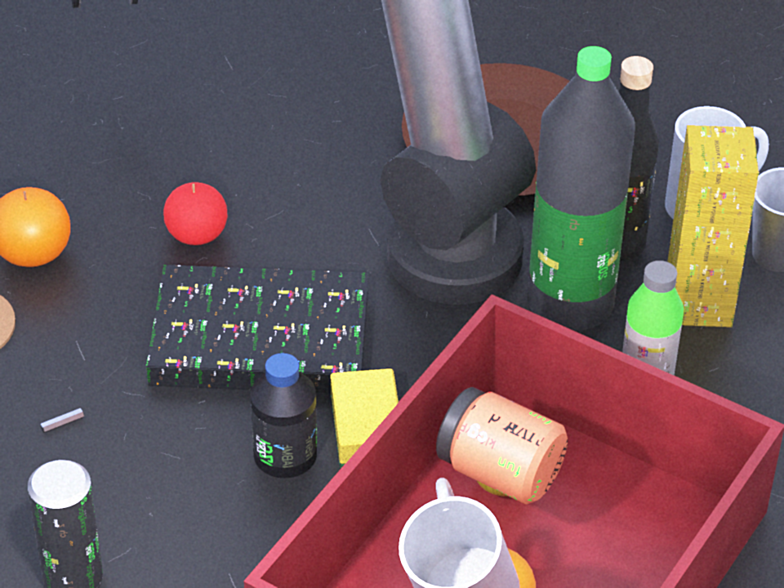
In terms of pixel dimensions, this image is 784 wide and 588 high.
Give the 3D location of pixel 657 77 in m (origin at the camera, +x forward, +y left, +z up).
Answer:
(2.432, -0.300, 0.245)

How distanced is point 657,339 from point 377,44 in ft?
2.035

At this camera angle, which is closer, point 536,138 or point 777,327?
point 777,327

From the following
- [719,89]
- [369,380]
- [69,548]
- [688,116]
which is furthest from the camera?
[719,89]

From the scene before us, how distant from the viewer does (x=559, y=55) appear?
2.459 m

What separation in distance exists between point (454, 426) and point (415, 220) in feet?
0.992

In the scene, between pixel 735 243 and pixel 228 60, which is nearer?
pixel 735 243

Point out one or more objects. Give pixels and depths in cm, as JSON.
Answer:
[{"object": "book", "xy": [255, 324], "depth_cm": 210.7}, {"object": "mug", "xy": [456, 545], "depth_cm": 182.9}]

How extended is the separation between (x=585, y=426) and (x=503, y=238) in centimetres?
24.8

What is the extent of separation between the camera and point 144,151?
2.331 m

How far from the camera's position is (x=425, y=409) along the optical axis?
1.949m

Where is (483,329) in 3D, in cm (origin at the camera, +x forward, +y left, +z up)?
(200.0, -8.5, -3.3)

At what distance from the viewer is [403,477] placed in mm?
1970

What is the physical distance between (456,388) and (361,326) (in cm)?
15.2

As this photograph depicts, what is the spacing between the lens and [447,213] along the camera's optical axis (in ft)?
6.834

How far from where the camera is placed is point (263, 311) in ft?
6.956

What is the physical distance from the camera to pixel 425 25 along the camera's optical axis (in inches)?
78.50

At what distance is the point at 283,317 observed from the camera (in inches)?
83.27
